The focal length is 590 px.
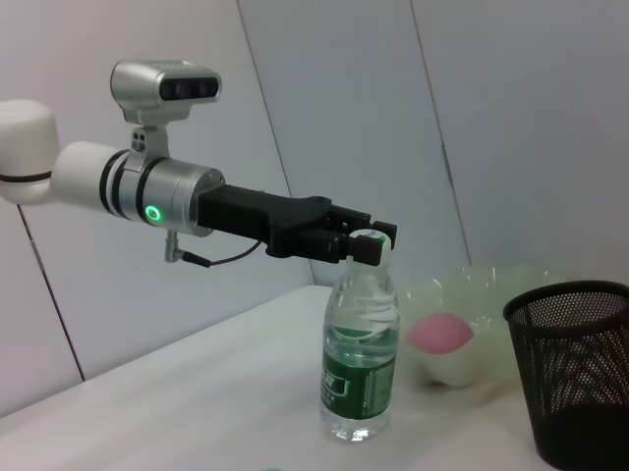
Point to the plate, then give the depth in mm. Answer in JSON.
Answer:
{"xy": [501, 288], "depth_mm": 650}

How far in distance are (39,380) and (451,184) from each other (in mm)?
608

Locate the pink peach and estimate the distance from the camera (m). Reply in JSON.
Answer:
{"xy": [441, 335], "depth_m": 0.532}

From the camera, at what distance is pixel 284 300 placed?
992mm

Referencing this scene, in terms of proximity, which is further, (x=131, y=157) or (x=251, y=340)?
(x=251, y=340)

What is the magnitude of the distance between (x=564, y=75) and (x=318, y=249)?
28.4cm

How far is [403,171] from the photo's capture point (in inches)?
29.81

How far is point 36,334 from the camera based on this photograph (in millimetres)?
818

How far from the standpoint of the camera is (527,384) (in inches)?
15.82

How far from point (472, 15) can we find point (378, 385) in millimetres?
374

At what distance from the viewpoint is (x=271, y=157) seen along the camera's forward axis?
101.1 cm

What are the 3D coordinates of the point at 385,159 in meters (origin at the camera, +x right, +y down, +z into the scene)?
(0.084, -0.101, 0.777)

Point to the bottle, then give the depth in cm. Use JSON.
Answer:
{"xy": [359, 364], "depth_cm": 45.9}

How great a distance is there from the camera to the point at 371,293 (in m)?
0.449

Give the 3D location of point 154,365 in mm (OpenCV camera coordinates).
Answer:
(-231, 180, 832)

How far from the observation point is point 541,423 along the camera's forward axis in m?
0.399

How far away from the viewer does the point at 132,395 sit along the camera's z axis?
0.741 meters

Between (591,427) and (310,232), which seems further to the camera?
(310,232)

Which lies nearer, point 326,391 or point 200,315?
point 326,391

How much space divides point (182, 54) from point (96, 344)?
0.455 metres
